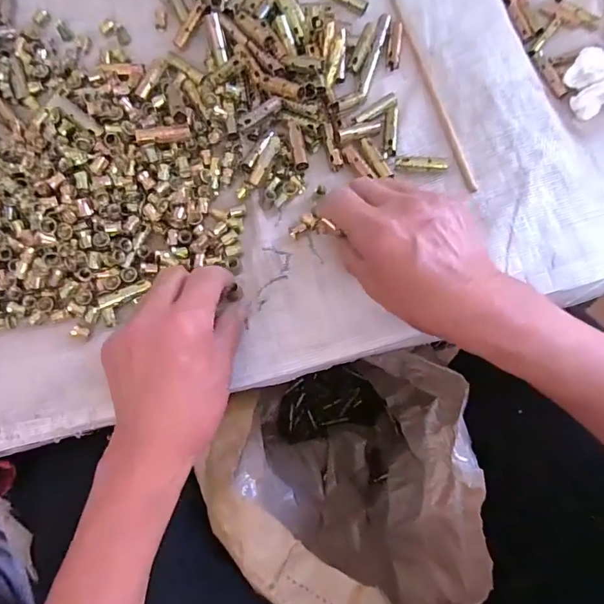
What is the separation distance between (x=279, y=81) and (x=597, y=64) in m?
0.264

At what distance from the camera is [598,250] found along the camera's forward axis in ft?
1.102

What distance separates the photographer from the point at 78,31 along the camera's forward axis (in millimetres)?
392

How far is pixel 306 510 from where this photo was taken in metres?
0.489

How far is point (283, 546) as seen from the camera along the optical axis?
0.323m

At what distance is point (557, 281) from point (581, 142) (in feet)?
0.469

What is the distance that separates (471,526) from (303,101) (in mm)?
362

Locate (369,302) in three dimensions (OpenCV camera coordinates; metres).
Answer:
(0.050, 0.001, 0.328)

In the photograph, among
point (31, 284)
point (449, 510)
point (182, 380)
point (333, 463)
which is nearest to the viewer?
point (182, 380)

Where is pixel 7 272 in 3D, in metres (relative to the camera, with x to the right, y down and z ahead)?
(-0.220, -0.022, 0.324)

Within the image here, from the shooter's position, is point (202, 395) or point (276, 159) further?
point (276, 159)

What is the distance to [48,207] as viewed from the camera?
31.9 centimetres

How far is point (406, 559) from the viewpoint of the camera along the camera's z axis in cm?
41.9

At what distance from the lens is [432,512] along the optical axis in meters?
0.370

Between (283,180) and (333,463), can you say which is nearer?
(283,180)

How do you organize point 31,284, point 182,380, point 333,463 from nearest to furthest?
point 182,380
point 31,284
point 333,463

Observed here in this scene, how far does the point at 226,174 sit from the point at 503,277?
219mm

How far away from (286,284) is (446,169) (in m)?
0.157

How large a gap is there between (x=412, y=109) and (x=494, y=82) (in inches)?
2.79

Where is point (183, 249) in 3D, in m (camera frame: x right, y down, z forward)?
(-0.091, -0.040, 0.335)

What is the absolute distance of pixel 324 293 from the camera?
0.335m

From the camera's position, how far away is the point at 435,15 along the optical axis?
15.37 inches

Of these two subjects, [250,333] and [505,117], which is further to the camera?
[505,117]
